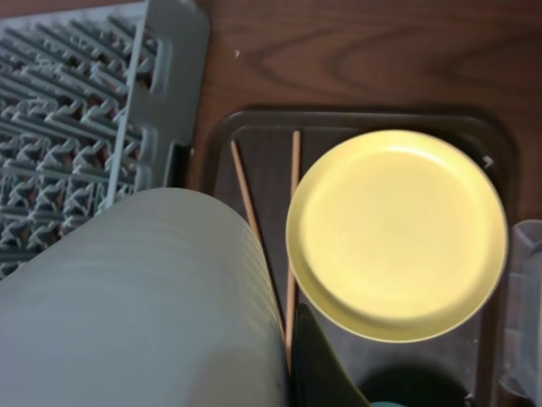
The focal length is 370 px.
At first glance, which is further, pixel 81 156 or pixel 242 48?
pixel 81 156

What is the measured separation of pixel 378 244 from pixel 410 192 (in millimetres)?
56

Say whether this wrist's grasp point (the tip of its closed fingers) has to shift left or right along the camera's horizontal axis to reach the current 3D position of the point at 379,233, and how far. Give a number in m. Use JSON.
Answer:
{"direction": "right", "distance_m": 0.101}

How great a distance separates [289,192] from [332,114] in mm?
91

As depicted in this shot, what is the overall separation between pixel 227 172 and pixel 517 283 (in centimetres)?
29.4

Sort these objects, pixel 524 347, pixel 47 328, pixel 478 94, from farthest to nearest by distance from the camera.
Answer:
pixel 478 94
pixel 524 347
pixel 47 328

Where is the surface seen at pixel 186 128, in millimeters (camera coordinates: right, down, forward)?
(-96, -86, 421)

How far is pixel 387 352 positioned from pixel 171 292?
1.007 ft

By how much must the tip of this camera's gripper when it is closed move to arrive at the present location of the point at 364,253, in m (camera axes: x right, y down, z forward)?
(0.087, 0.013, 0.250)

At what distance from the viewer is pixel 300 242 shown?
1.193ft

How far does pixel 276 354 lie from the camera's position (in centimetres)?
7.3

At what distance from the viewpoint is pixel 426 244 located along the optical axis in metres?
0.33

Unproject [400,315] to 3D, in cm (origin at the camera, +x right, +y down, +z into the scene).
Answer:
(11.6, 10.1, 32.6)

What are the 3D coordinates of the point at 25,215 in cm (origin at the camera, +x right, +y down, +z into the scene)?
(-32.3, 1.6, 48.5)

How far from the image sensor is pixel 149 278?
0.07 metres

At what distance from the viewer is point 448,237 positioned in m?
0.32

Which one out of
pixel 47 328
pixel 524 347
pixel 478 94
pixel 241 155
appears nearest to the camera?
pixel 47 328

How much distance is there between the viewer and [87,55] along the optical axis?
1.483ft

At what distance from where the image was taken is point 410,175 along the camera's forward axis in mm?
337

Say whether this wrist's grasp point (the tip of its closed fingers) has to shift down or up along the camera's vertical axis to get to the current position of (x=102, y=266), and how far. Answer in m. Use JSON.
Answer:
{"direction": "up", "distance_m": 0.022}

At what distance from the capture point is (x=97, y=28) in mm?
408

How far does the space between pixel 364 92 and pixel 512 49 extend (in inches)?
5.30

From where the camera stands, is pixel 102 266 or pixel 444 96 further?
pixel 444 96

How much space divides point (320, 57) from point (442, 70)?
123mm

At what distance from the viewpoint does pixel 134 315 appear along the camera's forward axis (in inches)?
2.60

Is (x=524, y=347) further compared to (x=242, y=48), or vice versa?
(x=242, y=48)

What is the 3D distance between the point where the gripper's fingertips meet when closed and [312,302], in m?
0.26
